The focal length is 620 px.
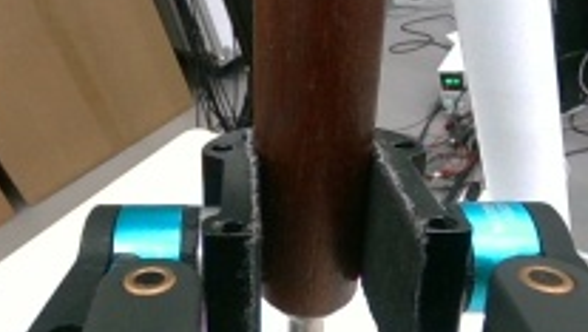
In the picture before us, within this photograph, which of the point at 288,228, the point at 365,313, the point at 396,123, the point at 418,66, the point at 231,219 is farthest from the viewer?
the point at 418,66

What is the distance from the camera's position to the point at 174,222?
8.4 centimetres

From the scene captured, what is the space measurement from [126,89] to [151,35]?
218 mm

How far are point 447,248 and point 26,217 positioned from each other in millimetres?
2241

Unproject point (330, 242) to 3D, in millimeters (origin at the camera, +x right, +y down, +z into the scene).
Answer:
(6, 12, 99)

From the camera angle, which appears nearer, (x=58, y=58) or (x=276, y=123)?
(x=276, y=123)

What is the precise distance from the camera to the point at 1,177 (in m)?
2.13

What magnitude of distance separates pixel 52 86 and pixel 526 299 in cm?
215.3

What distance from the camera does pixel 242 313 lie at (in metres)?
0.08

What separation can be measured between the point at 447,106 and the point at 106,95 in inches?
45.72

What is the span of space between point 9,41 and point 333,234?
6.755 ft

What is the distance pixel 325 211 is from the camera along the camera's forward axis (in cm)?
9.6

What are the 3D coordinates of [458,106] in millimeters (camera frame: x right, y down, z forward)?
(482, -177, 1868)

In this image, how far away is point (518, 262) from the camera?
73mm

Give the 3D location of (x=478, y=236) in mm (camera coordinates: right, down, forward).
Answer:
(24, 9, 83)

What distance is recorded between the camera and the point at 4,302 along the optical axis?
2.125 ft

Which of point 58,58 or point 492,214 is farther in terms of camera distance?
point 58,58

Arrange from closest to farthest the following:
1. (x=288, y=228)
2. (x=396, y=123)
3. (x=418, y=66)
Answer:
(x=288, y=228) → (x=396, y=123) → (x=418, y=66)

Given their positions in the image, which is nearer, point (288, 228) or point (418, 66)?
point (288, 228)

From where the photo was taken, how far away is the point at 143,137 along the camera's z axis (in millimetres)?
2313

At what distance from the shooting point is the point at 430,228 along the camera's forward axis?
0.08 m

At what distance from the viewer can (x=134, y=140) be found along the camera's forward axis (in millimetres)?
2291
